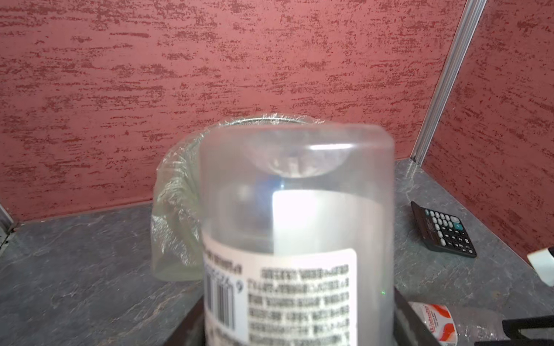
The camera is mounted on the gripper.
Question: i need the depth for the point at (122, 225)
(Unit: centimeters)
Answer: 63.5 cm

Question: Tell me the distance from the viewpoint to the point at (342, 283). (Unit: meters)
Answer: 0.060 m

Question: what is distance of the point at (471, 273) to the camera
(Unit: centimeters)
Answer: 53.7 cm

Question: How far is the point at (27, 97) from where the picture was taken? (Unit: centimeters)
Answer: 51.5 cm

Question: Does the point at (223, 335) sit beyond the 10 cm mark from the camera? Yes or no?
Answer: no

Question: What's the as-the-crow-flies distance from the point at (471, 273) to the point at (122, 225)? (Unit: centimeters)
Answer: 81.2 cm

